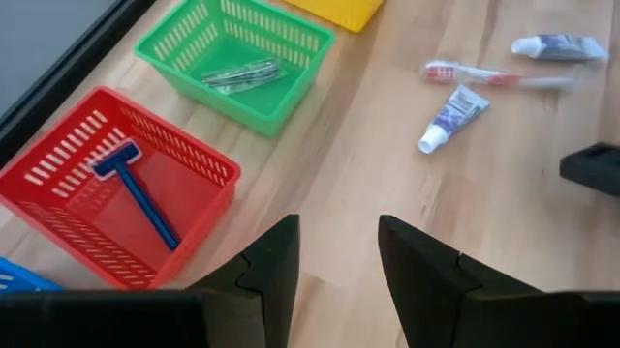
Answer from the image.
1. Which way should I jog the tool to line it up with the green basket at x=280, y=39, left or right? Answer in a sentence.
To center on the green basket at x=280, y=39, the arm must translate left.
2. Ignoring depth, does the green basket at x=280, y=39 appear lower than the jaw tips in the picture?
No.
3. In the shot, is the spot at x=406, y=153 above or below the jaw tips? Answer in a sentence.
In the shot, the spot at x=406, y=153 is above the jaw tips.
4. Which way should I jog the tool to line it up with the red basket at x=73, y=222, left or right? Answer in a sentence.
To center on the red basket at x=73, y=222, the arm must translate left.
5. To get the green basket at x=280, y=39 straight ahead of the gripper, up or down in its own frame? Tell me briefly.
Move the gripper up.
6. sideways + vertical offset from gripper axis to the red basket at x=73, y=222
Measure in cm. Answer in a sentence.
Move the gripper 20.8 centimeters to the left and 6.8 centimeters down.
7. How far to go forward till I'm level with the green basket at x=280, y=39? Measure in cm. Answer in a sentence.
Along the tool axis, the green basket at x=280, y=39 sits beyond the tool tip by 25.4 centimeters.
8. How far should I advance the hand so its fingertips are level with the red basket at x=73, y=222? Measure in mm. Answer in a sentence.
Depth-wise, along the approach, the red basket at x=73, y=222 lies in front of the fingers by 130 millimeters.
